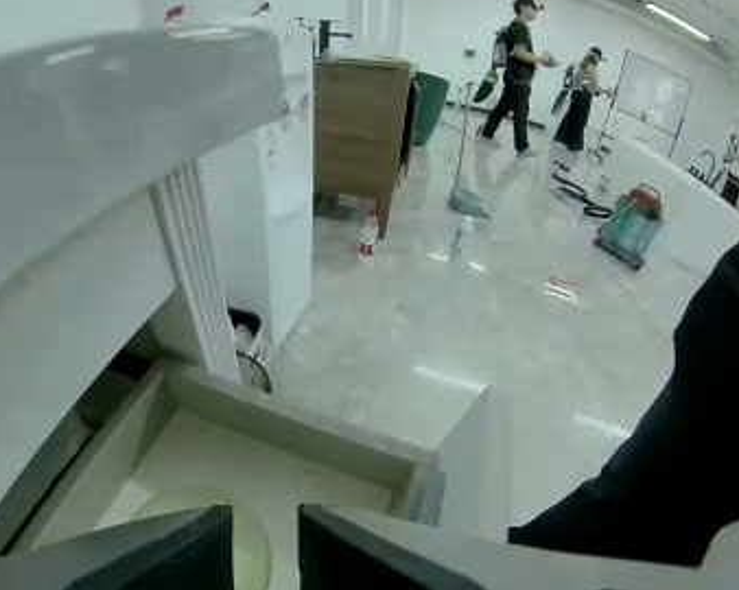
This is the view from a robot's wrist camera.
farther from lens, the drawer seen at (276, 409) or the surface at (184, 538): The drawer seen at (276, 409)
nearer to lens (the surface at (416, 422) / the surface at (508, 261)): The surface at (416, 422)
the surface at (453, 171) camera range: 2.58 m
point-to-point distance the drawer seen at (276, 409)–the surface at (416, 422): 0.75 m
nearest pick (the surface at (512, 208), the surface at (506, 293)): The surface at (506, 293)
the surface at (342, 178) distance to camera: 1.45 m
